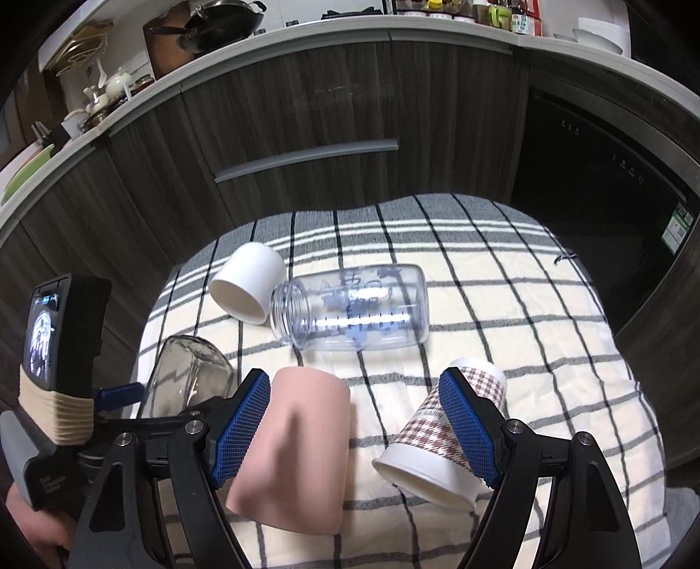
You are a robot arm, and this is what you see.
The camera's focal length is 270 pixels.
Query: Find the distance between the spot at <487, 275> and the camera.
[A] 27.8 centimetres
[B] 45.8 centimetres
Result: A
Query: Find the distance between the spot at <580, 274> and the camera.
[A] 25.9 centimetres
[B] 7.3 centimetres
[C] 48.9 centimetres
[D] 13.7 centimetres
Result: A
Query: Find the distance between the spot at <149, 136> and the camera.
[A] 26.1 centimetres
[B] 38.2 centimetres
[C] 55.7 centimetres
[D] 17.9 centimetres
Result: C
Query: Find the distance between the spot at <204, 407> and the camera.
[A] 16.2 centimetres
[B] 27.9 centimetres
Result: A
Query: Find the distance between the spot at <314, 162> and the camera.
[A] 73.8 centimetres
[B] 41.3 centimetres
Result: A
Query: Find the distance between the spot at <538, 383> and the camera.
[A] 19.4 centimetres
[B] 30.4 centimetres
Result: A
